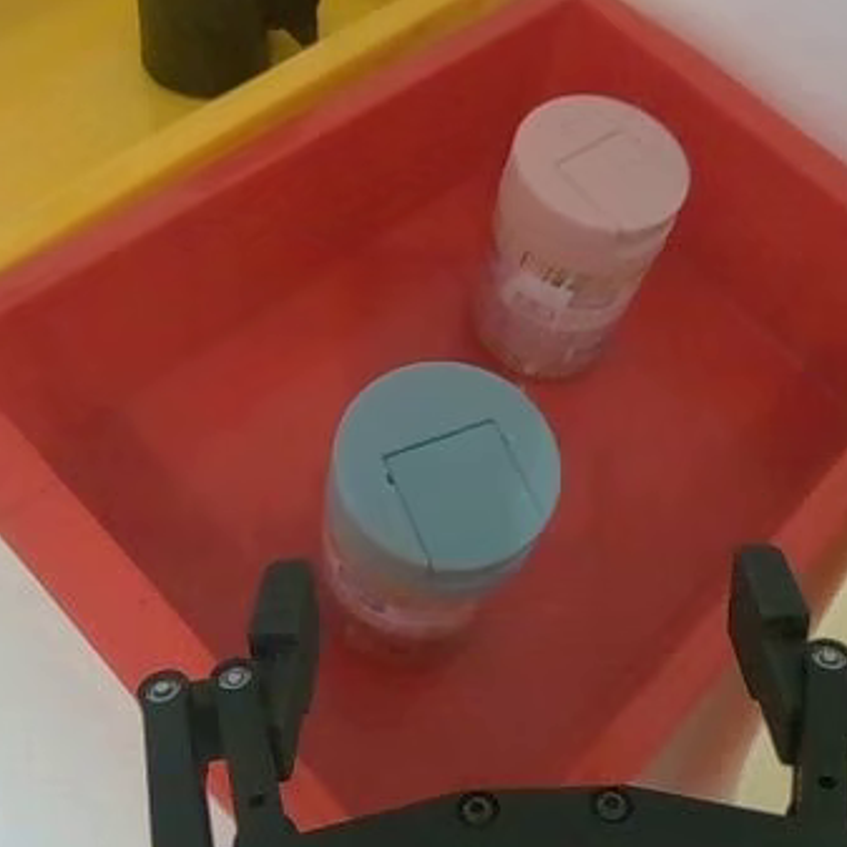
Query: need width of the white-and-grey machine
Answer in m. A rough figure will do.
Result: Can't see any white-and-grey machine
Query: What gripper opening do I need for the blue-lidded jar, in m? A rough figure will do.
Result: 0.05 m
